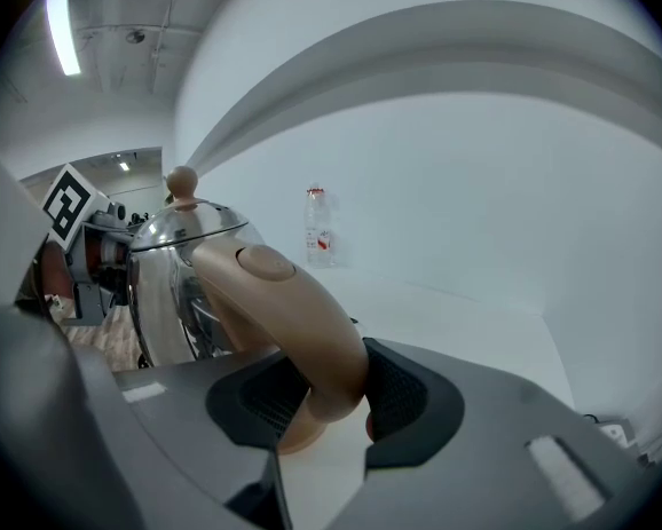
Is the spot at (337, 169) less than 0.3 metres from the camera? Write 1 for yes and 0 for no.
0
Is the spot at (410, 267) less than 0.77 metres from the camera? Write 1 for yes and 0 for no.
1
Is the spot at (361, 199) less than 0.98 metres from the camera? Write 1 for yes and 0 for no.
1
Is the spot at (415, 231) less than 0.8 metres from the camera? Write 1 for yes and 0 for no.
1
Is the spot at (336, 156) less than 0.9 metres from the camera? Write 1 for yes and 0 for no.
1
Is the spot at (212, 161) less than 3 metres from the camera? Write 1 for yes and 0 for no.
1
